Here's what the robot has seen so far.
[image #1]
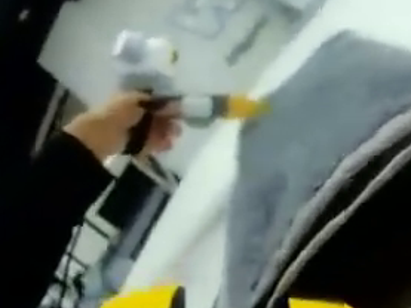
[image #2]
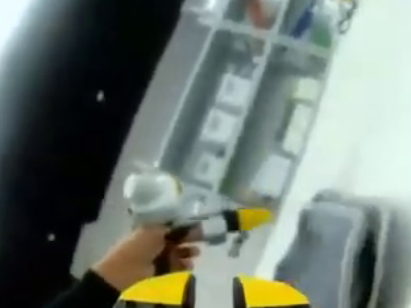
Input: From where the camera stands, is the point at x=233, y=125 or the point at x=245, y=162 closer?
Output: the point at x=233, y=125
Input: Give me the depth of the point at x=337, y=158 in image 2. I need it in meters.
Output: 0.39 metres
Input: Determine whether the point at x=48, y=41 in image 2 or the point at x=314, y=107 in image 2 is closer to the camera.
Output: the point at x=48, y=41 in image 2
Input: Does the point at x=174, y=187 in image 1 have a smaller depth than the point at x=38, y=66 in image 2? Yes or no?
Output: no
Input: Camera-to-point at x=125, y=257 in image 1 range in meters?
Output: 2.18 metres
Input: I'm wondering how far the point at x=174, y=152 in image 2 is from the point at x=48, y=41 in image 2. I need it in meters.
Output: 1.57 metres
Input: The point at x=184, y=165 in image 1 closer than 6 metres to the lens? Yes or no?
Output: yes
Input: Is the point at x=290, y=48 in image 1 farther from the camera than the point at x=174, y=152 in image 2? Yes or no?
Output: no
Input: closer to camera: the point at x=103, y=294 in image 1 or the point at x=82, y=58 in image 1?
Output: the point at x=103, y=294 in image 1
